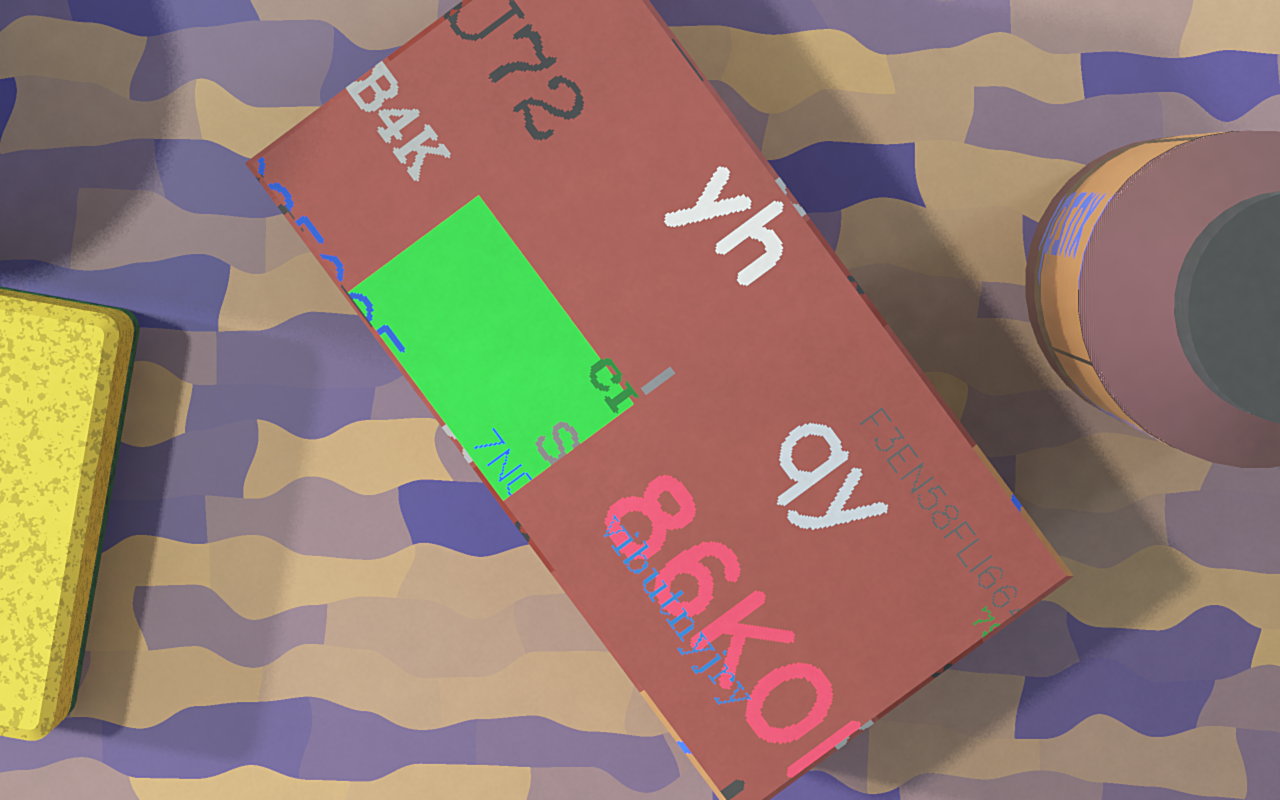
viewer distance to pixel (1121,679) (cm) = 62.0
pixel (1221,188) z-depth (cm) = 51.4
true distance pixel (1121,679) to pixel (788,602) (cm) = 9.6
